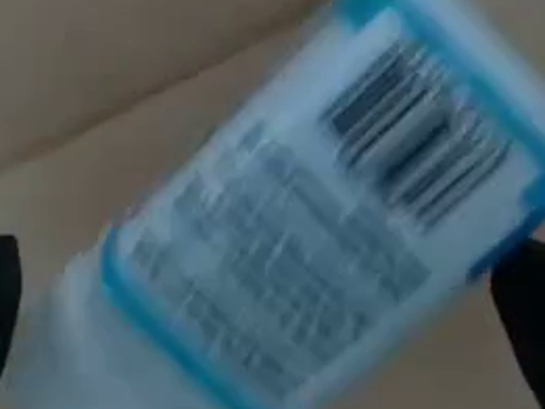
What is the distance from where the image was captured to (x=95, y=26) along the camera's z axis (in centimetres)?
12.6

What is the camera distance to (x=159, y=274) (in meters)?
0.088

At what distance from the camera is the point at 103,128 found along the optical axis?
13.2 centimetres

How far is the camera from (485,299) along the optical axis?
14.5 cm

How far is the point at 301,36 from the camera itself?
0.420 ft

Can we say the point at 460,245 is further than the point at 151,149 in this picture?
No

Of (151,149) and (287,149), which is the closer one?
(287,149)

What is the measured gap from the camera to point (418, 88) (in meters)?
0.079

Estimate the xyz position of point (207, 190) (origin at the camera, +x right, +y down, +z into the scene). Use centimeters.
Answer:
(-0.8, -0.2, 8.4)

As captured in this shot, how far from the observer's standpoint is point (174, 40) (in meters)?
0.128

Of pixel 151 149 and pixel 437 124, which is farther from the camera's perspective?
pixel 151 149

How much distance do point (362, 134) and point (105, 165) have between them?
70 millimetres

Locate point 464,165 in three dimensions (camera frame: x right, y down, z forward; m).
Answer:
(0.022, -0.005, 0.083)

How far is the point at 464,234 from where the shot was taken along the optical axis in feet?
0.282

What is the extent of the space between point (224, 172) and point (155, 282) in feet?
0.058

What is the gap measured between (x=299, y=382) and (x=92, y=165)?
66 millimetres

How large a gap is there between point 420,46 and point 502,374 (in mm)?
95
